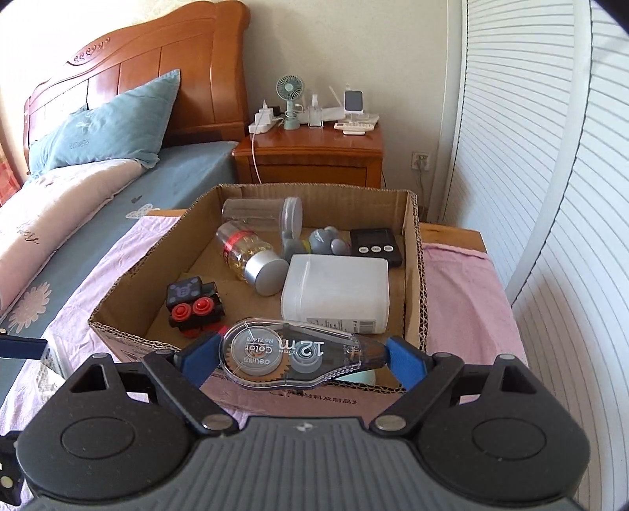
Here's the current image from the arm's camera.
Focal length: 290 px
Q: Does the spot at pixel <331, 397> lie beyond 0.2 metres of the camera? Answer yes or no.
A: No.
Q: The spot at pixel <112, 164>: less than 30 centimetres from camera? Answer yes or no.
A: No.
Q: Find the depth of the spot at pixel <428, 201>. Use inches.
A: 50.7 inches.
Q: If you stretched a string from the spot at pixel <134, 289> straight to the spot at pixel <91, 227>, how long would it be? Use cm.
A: 59.1 centimetres.
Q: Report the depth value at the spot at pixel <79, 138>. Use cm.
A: 83.9 centimetres.
